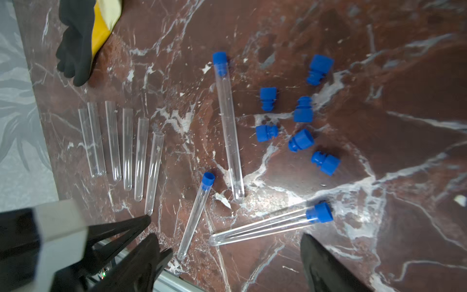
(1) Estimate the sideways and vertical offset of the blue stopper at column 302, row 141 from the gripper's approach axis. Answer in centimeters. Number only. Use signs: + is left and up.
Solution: (-6.5, +2.6)
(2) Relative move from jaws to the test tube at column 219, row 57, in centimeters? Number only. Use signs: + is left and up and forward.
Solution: (+1.1, +8.9, +13.5)
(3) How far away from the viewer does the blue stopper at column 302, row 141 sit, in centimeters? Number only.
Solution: 14.6
